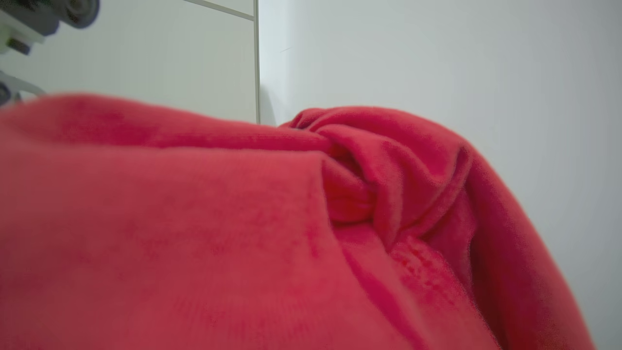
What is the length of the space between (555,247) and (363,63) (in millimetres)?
607

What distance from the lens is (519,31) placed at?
401 mm

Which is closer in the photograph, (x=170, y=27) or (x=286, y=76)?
(x=170, y=27)

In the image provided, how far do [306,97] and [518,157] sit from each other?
24.89 inches

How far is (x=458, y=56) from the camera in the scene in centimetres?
48.2

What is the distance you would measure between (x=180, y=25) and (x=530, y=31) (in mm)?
690

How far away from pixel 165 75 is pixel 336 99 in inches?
18.32

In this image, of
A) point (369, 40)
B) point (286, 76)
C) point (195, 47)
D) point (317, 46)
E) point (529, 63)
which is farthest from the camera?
point (286, 76)

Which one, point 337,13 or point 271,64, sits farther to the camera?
point 271,64

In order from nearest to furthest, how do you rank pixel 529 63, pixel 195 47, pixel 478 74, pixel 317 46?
pixel 529 63 → pixel 478 74 → pixel 195 47 → pixel 317 46

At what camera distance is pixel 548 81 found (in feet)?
1.277

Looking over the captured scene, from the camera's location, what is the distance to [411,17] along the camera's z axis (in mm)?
528

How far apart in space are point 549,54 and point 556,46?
15mm

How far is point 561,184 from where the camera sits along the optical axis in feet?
1.340

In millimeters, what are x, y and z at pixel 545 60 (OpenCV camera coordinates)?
(416, -235, 385)

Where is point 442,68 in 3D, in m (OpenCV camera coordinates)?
(0.295, -0.278, 0.510)

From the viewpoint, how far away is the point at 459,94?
497 millimetres

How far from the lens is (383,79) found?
0.616 metres

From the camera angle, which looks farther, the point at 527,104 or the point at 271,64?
the point at 271,64

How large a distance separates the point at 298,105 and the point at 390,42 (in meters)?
0.386

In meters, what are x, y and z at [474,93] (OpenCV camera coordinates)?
(0.344, -0.210, 0.477)

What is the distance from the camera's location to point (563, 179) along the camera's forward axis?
15.92 inches

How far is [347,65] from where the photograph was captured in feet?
2.244
